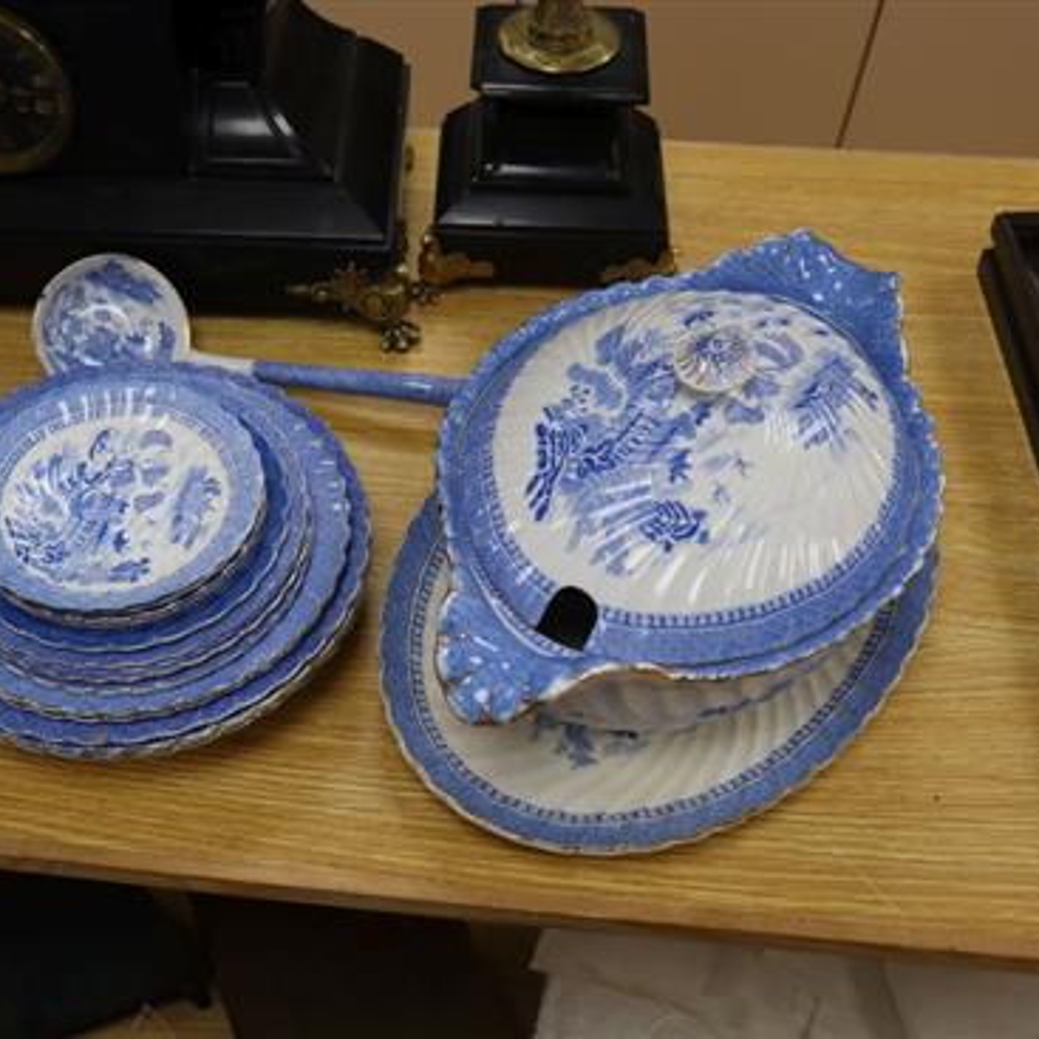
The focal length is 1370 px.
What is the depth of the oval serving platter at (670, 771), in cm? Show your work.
Endpoints: (381, 615), (905, 670)
Physical size ≈ 25.7 cm
Apparent size = √((905 − 381)² + (670 − 615)²) = 527 px
Distance = focal length × physical size ÷ apparent size = 1370 × 25.7 ÷ 527 = 66.8 cm
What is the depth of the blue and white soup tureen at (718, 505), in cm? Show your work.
Endpoints: (435, 477), (942, 477)
Physical size ≈ 22.4 cm
Apparent size = 942 − 435 = 507 px
Distance = focal length × physical size ÷ apparent size = 1370 × 22.4 ÷ 507 = 60.5 cm
